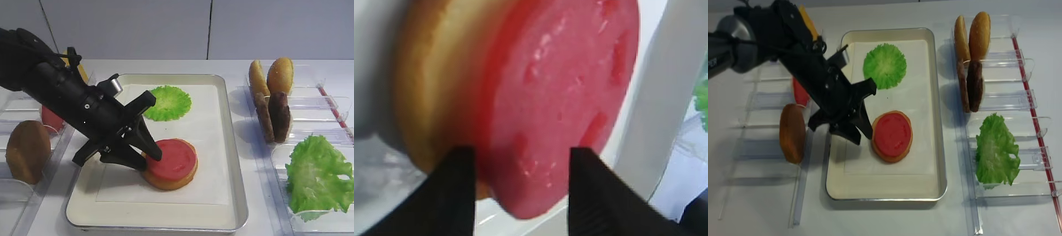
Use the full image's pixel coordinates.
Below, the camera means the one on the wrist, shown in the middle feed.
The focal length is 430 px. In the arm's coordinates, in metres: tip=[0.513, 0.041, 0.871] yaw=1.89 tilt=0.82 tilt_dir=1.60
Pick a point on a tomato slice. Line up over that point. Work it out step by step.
Tomato slice: pixel (562, 81)
Spot straight below the gripper: (511, 168)
Offset right in the picture ≈ 0.022 m
Offset up in the picture ≈ 0.019 m
Picture right, in the arm's axes = (cos(yaw), sin(yaw)) = (cos(1.89), sin(1.89)) = (-0.314, 0.949)
Picture up, in the arm's axes = (-sin(yaw), cos(yaw)) = (-0.949, -0.314)
Move = offset right · picture right + offset up · picture up = 0.022 · (-0.314, 0.949) + 0.019 · (-0.949, -0.314) = (-0.025, 0.015) m
New position = tip + move = (0.513, 0.041) + (-0.025, 0.015) = (0.488, 0.056) m
Length of the move = √((-0.025)² + 0.015²) = 0.029 m
Already lined up (within 0.02 m)? 0.029 ≥ 0.02, so no
